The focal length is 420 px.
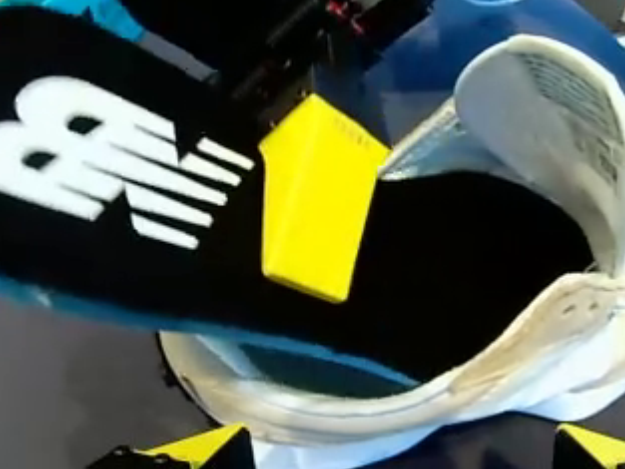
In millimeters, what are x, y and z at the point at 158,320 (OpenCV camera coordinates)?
(-25, 13, 64)

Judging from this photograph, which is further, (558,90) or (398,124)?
(398,124)

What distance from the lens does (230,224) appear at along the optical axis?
3.13 inches

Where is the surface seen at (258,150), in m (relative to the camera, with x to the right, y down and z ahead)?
(-0.012, -0.019, 0.092)

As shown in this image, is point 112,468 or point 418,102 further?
point 418,102

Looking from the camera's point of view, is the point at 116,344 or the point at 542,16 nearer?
the point at 116,344

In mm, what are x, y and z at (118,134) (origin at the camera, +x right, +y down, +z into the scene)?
(-34, -17, 67)

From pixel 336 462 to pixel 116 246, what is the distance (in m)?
0.147

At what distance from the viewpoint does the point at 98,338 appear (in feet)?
0.773

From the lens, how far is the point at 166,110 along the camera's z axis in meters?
0.076

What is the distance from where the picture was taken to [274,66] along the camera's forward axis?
0.132 meters

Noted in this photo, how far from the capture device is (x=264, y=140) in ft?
0.311

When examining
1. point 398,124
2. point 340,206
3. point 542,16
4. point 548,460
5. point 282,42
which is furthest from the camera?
point 542,16

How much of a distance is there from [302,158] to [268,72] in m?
0.062

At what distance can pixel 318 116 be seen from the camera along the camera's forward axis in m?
0.088

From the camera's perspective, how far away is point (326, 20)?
0.400ft

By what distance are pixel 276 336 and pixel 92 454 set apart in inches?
7.60

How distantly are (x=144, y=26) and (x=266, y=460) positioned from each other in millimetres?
182

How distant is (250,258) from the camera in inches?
3.14

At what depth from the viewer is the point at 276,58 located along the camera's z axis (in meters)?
0.132

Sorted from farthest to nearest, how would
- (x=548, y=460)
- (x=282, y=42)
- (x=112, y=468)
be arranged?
(x=548, y=460)
(x=282, y=42)
(x=112, y=468)

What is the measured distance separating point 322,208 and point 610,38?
0.562 meters

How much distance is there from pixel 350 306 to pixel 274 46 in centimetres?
9.0
